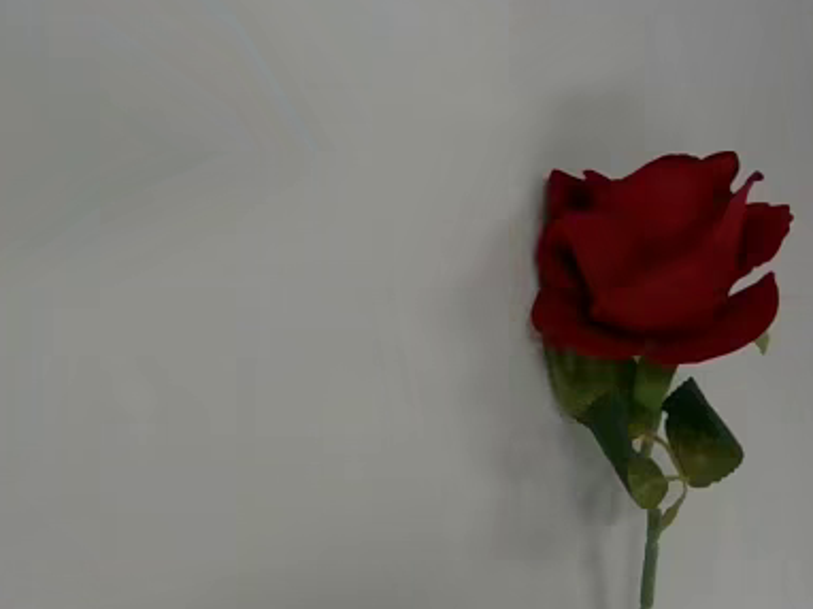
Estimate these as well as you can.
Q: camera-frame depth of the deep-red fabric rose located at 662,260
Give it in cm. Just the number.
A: 28.1
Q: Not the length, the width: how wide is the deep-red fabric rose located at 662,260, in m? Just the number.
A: 0.076
